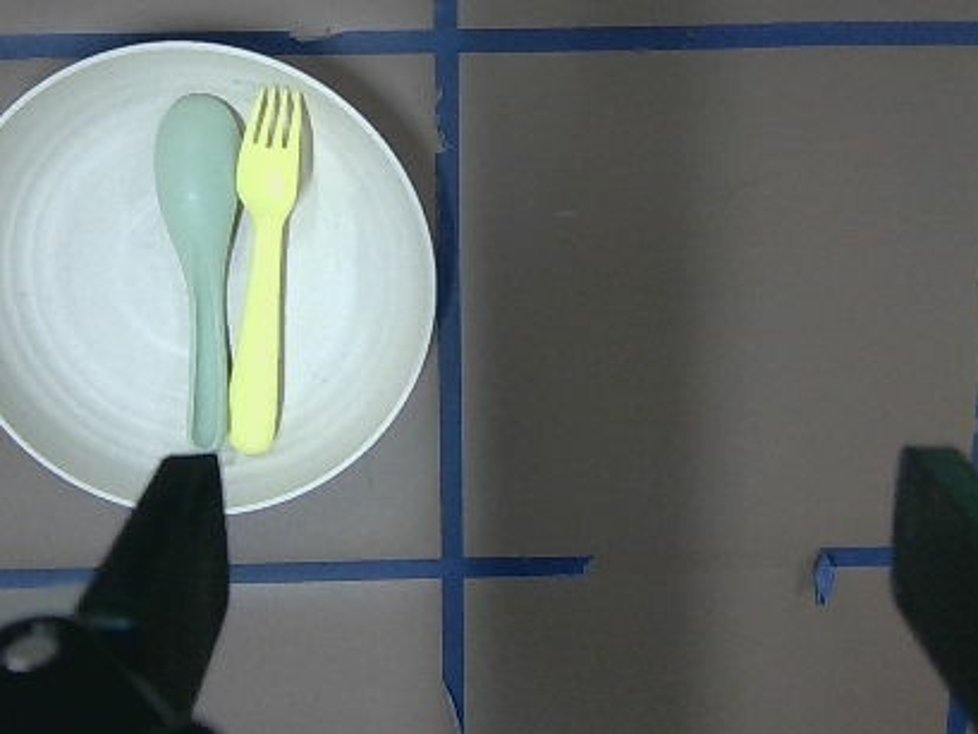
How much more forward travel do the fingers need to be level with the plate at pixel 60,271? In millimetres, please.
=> around 307mm
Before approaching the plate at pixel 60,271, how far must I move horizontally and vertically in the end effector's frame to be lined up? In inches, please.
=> left by 7.7in / down by 2.1in
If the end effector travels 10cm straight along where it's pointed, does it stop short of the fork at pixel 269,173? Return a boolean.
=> true
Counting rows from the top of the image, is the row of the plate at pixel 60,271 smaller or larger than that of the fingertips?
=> smaller
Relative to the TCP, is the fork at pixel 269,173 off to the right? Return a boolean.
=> false
